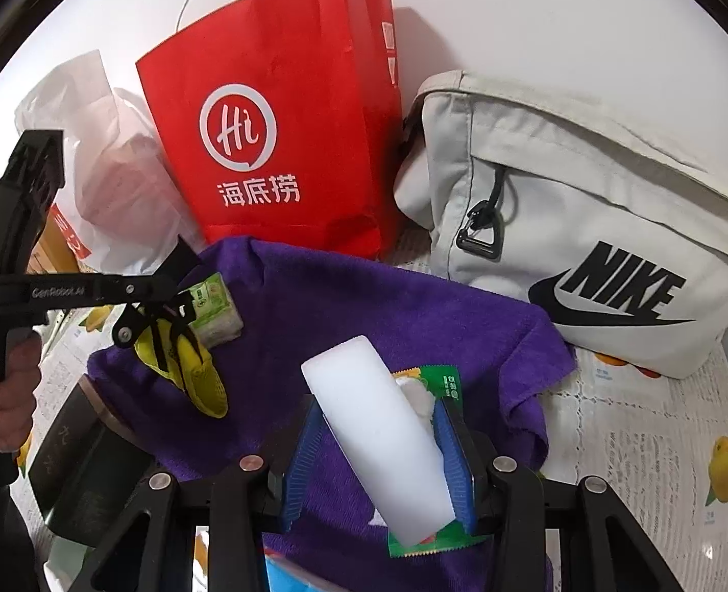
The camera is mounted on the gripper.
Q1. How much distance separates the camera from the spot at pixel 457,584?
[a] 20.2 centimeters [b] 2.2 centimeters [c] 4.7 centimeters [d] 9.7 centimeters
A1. [d] 9.7 centimeters

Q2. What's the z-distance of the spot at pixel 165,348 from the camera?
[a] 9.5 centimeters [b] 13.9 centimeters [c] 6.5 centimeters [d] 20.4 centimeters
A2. [d] 20.4 centimeters

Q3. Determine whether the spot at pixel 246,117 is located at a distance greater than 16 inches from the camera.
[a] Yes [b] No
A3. [b] No

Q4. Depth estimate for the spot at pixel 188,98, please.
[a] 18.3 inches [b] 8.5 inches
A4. [b] 8.5 inches

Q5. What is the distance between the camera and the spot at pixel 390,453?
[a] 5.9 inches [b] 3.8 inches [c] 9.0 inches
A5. [b] 3.8 inches

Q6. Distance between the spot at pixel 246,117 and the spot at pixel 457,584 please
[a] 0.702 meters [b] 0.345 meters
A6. [b] 0.345 meters

